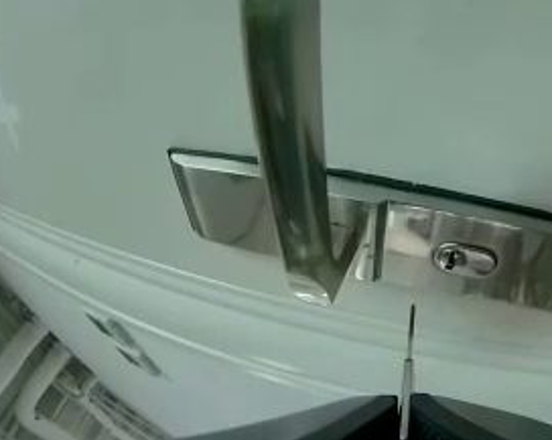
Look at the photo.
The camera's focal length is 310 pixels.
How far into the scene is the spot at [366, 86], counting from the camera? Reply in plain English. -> The spot at [366, 86] sits about 5.6 in away.
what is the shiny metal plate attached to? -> it's attached to a pale, whitish door-like surface.
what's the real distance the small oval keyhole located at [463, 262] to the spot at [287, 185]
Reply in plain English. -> That's roughly 4.3 in.
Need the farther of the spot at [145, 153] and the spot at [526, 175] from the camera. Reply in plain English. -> the spot at [145, 153]
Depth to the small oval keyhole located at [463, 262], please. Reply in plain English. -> Estimated at 5.8 in.
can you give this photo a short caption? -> gripper near a metal door handle and lock
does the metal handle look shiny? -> yes, the handle has a shiny, reflective finish.
